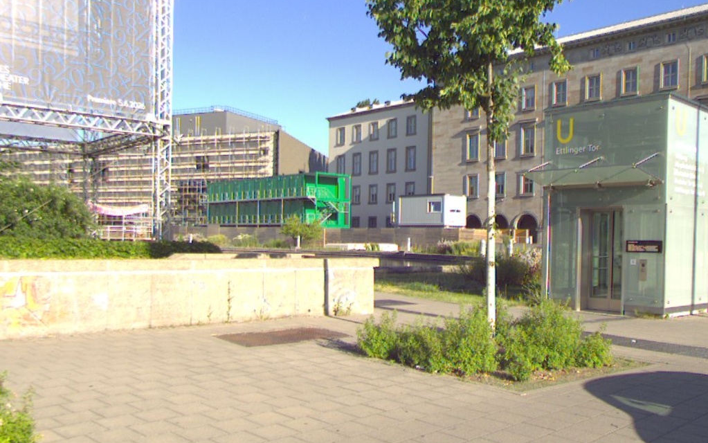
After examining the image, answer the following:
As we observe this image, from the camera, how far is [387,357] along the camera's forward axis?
7688mm

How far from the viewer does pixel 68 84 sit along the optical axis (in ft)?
50.1

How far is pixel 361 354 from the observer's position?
783 cm

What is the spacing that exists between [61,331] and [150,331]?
42.3 inches

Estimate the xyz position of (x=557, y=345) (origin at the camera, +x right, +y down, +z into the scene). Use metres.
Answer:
(2.26, 1.32, 7.53)

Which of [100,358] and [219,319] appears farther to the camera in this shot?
[219,319]

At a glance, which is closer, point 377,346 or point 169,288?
point 377,346

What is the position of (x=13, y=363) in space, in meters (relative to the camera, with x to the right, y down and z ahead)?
(-3.35, 1.34, 6.80)

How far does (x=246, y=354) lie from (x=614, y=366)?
421 centimetres

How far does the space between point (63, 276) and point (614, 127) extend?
1080cm

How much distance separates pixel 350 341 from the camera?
28.8 feet

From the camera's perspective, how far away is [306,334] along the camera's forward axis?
919 centimetres

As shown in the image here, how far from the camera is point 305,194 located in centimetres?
7440

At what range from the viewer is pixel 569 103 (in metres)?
14.7

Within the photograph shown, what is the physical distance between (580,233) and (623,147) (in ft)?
6.36

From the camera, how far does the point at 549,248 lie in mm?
14930

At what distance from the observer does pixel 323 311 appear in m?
11.4

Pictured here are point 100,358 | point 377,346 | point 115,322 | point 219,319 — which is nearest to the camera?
point 100,358

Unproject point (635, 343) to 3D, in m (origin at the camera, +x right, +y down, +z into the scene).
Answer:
(3.89, 1.62, 9.34)

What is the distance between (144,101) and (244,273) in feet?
25.0

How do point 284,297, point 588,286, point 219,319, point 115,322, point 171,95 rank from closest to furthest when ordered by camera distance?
point 115,322
point 219,319
point 284,297
point 588,286
point 171,95

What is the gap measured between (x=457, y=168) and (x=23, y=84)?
210 feet

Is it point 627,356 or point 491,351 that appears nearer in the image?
point 491,351
